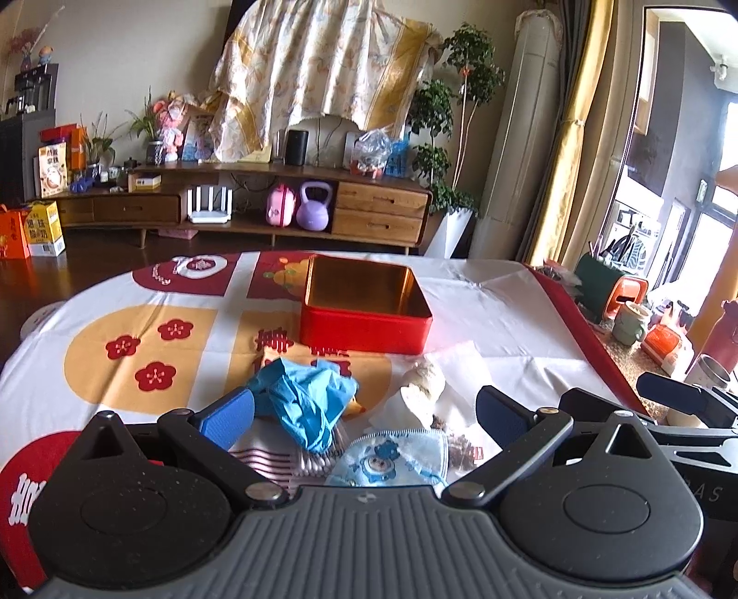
Question: What depth does the camera see the patterned cloth @ (x=323, y=69) at?
Answer: 155.3 centimetres

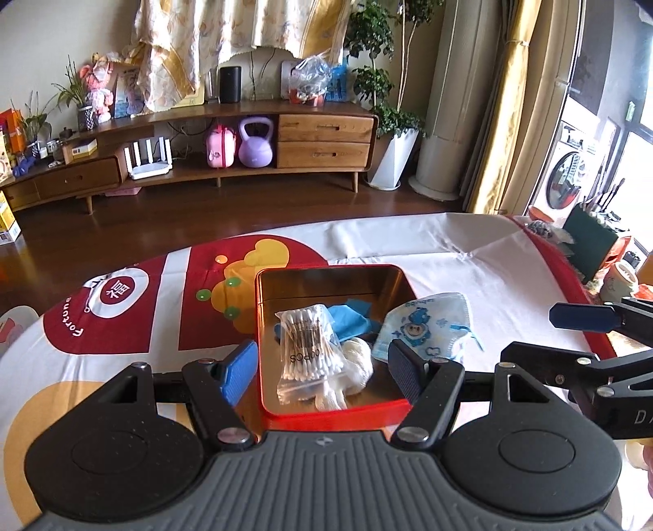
Question: What depth does the camera see the blue cloth @ (x=350, y=319) at?
Answer: 33.0 centimetres

